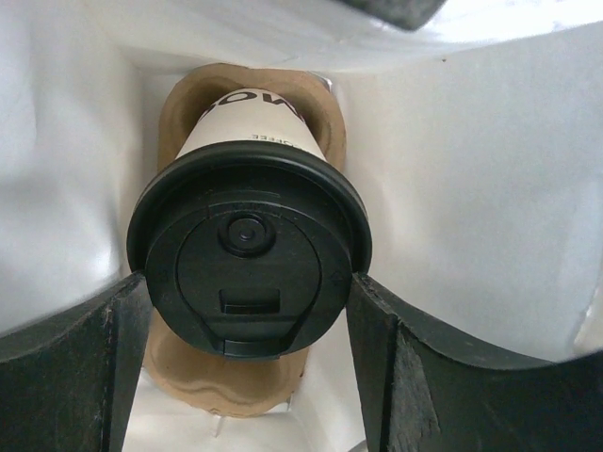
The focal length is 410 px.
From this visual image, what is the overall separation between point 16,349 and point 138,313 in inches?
2.16

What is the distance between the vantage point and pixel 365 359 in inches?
4.81

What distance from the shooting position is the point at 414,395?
8.4cm

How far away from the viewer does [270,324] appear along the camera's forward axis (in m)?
0.14

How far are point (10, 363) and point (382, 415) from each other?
8.5 cm

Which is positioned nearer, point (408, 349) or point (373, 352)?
point (408, 349)

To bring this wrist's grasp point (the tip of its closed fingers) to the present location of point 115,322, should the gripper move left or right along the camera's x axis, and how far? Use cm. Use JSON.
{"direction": "left", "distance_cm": 3.1}

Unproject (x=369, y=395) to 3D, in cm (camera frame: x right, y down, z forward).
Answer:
(1.9, 4.8, 11.7)

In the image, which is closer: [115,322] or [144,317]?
[115,322]

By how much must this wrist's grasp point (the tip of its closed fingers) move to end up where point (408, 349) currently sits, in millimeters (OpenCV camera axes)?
(42, 7, -61)

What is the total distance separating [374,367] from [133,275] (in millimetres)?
79

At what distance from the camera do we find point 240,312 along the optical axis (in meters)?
0.14

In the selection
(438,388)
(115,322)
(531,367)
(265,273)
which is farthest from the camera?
(265,273)

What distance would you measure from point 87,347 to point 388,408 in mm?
73

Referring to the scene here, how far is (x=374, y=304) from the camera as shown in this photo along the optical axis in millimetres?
112

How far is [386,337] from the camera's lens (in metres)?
0.10

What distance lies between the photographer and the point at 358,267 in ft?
0.46

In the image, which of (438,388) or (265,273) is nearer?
(438,388)

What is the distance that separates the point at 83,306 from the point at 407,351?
80mm

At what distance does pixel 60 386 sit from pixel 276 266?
2.63 inches

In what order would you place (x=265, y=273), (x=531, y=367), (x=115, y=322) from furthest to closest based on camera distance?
1. (x=265, y=273)
2. (x=115, y=322)
3. (x=531, y=367)

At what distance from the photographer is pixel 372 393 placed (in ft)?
0.37

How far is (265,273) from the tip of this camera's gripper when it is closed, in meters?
0.02

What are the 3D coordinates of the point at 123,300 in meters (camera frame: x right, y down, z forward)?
(-0.050, 0.021, 0.112)

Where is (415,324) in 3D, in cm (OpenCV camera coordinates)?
(2.6, 2.3, 9.5)

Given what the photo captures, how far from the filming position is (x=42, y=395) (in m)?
0.07
